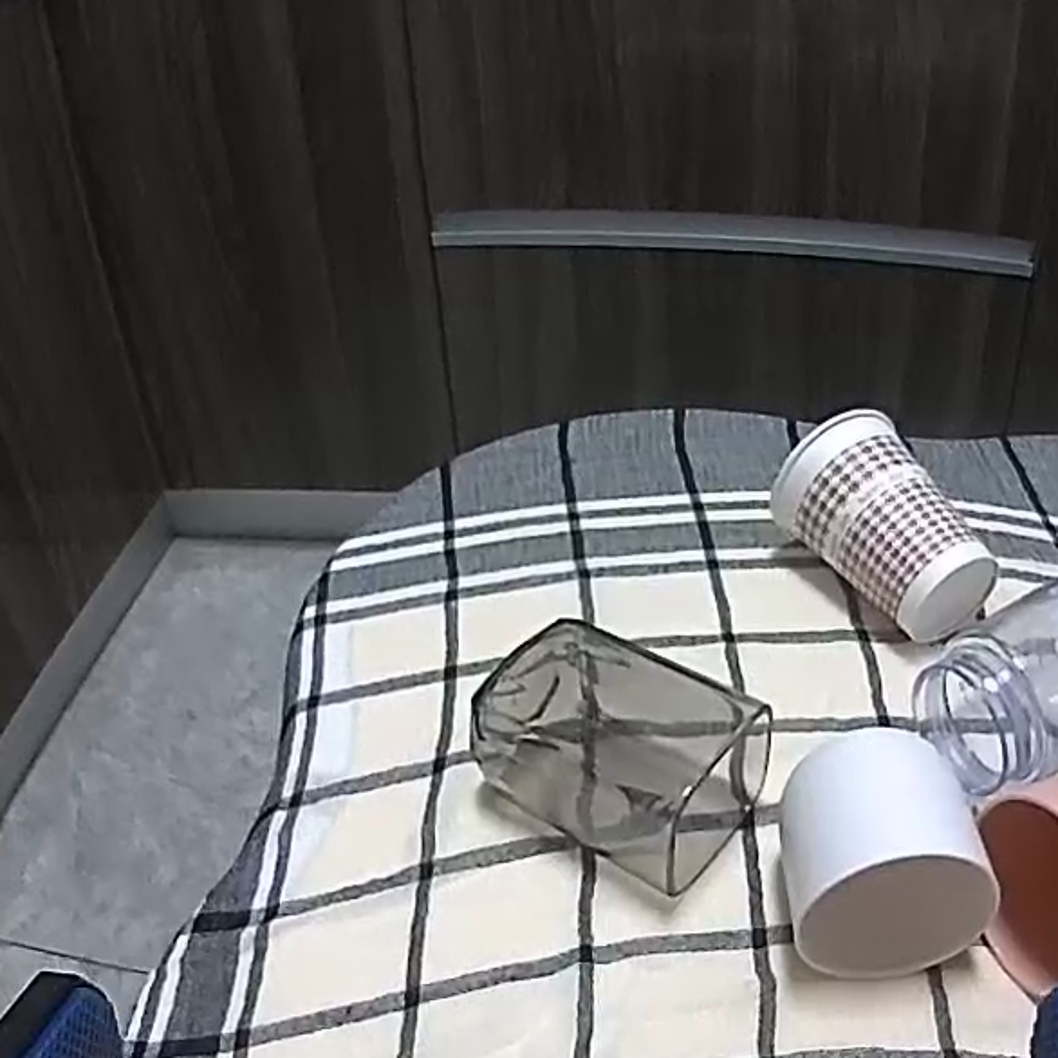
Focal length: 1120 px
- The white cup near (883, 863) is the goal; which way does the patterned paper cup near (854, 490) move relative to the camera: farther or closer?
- Closer
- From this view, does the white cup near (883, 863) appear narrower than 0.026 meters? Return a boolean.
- False
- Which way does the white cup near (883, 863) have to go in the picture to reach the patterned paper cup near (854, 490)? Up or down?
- Up
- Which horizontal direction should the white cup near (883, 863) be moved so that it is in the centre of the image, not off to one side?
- Left
